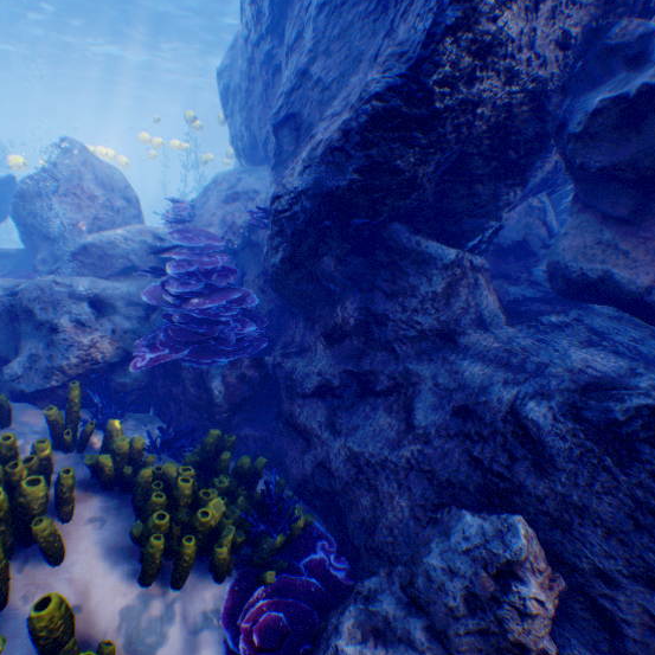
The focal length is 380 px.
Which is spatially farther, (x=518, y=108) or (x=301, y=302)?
(x=301, y=302)

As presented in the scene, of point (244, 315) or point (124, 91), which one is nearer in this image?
point (244, 315)

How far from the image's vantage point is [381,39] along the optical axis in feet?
14.1

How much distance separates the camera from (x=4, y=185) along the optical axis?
11.9 meters

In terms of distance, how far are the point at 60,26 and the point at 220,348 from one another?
1121 inches

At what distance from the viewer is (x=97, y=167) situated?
9421mm

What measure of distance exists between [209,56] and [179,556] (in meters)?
31.5

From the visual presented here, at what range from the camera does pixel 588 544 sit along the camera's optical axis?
2675mm

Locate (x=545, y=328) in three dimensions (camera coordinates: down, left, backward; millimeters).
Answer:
(17, -2175, -3892)

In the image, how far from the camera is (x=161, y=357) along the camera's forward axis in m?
4.47

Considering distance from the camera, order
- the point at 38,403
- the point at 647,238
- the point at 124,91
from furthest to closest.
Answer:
the point at 124,91 > the point at 38,403 > the point at 647,238

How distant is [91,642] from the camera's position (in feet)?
8.03

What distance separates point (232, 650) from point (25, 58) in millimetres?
40242

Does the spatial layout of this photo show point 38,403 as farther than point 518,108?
Yes

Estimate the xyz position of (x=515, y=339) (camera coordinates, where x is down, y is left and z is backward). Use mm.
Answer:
(122, -1851, -3819)

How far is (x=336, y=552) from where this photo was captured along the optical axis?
12.9ft

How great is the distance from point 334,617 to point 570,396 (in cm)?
243

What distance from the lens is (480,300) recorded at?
4.06 metres

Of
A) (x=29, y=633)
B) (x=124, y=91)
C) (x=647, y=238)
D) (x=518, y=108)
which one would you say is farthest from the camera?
(x=124, y=91)

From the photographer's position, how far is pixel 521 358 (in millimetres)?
3529

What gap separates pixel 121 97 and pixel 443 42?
47.7 meters

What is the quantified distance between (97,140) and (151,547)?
96206mm

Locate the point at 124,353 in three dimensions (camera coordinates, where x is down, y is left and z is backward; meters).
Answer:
(0.38, 2.93, -5.35)
